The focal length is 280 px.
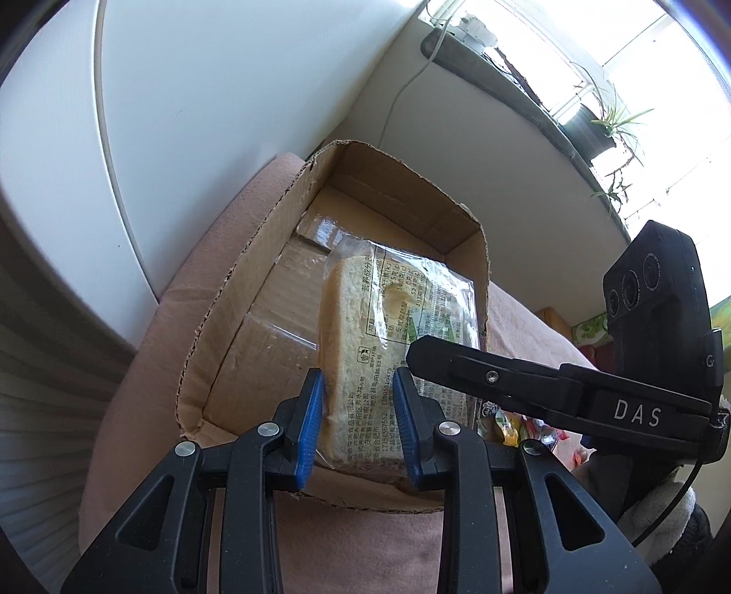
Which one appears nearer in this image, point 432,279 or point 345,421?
point 345,421

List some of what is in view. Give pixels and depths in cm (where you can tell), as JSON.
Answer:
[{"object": "bread packet", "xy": [365, 329], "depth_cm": 12.2}, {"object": "potted plant", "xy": [607, 123]}]

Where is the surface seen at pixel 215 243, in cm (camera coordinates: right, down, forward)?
(-11.4, -4.8, 19.6)

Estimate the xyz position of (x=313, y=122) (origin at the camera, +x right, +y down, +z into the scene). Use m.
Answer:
(-0.067, -0.259, 0.336)

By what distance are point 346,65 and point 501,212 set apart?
0.56 metres

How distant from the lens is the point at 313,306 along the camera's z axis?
0.688 feet

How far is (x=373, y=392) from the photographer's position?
11.6 centimetres

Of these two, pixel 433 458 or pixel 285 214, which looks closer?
pixel 433 458

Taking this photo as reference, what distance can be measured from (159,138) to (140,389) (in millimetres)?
145

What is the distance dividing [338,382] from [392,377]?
0.95 inches

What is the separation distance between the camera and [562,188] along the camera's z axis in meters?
0.54

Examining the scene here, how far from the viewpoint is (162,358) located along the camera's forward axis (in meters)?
0.15

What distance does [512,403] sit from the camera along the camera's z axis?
0.09m

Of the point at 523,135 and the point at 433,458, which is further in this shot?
the point at 523,135

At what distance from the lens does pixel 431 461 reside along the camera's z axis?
68 mm

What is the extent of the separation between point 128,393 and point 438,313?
196 millimetres

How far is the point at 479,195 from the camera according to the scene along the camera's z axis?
2.120 ft

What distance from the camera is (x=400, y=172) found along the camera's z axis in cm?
24.0
